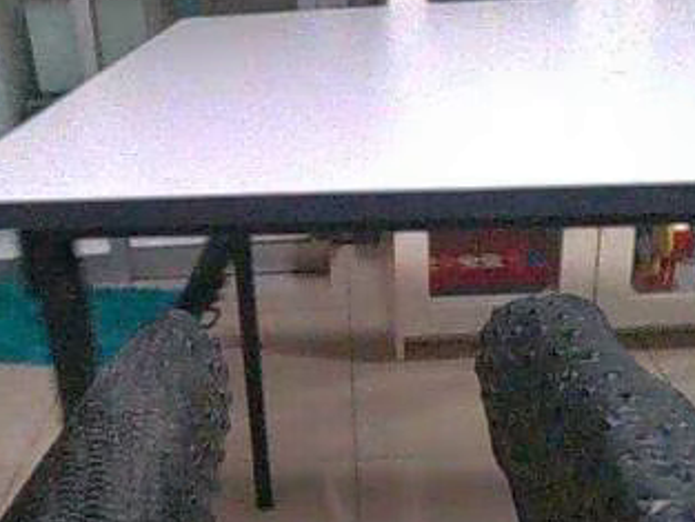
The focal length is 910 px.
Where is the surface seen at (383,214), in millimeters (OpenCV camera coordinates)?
(18, -26, 501)

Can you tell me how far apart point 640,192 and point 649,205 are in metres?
0.010

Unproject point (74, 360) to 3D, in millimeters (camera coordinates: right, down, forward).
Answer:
(-178, 65, 573)

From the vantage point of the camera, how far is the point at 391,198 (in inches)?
19.50

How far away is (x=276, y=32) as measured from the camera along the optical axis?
93.1cm

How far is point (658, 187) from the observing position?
1.563 feet

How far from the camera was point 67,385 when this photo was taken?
0.580m

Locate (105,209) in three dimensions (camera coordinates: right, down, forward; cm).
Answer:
(-13.9, -2.9, 50.7)

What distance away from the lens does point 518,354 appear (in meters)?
0.092

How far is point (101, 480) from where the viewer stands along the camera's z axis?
6.7cm

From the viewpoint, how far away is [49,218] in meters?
0.512

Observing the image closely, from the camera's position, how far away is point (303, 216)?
0.505 metres

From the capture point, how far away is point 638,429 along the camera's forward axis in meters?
0.072
